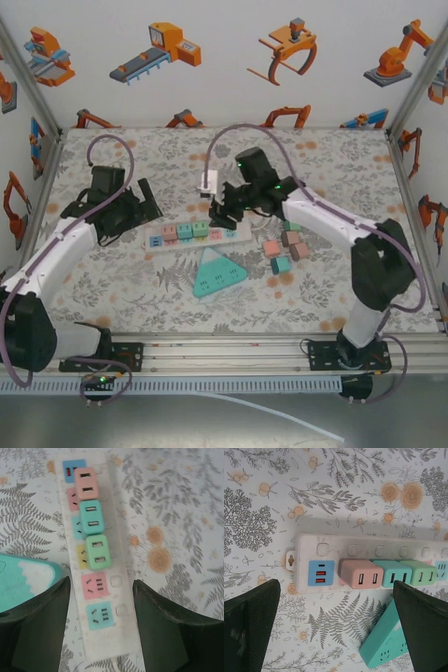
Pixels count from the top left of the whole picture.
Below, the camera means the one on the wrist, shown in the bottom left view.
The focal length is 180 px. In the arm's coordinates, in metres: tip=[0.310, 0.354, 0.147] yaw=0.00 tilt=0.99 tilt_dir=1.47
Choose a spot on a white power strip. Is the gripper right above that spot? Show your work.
White power strip: at (122, 634)
Where the gripper would land: (90, 581)
Error right in the picture ≈ 0.047 m
Error up in the picture ≈ -0.073 m
Picture right, in the arm's axes = (cos(yaw), sin(yaw)) = (cos(0.00), sin(0.00)) = (1.000, 0.000)
Picture up, in the arm's axes = (-sin(yaw), cos(yaw)) = (0.000, 1.000)
Move = error right * picture right + error up * picture up = 0.047 * (1.000, 0.000) + (-0.073) * (0.000, 1.000) = (0.047, -0.073) m
New position = tip + move = (0.310, 0.354) + (0.047, -0.073) = (0.357, 0.281) m
Length of the move = sqrt(0.047^2 + (-0.073)^2) = 0.087 m
Lined up (within 0.02 m)? 0.087 >= 0.02, so no
